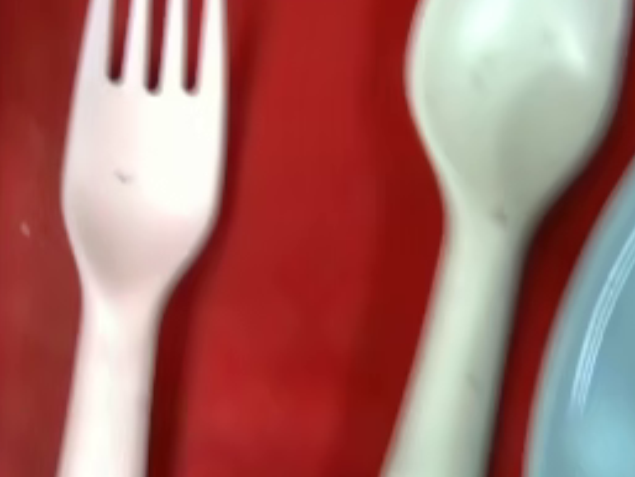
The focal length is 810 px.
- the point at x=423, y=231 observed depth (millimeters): 141
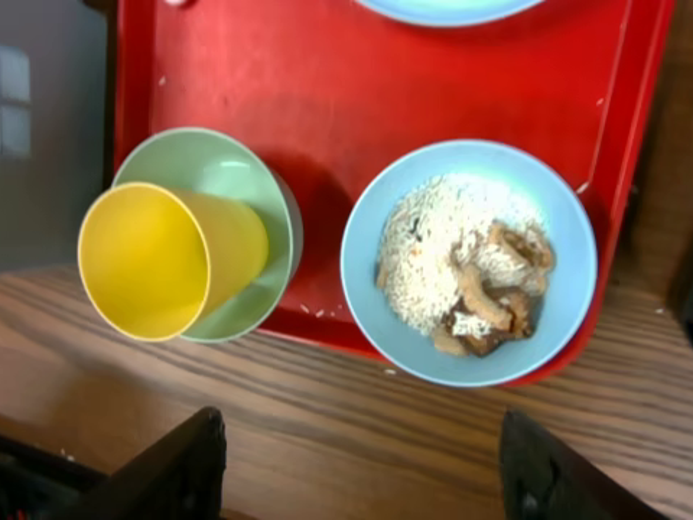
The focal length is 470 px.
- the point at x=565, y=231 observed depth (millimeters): 226
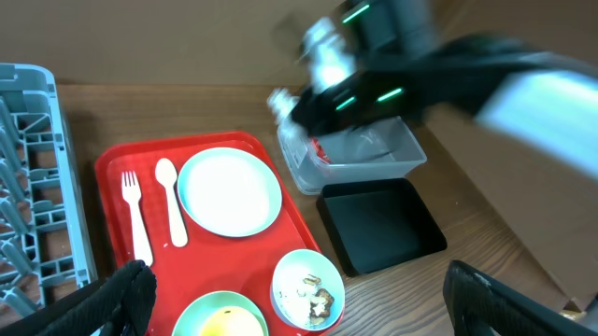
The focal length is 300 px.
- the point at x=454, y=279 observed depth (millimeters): 89
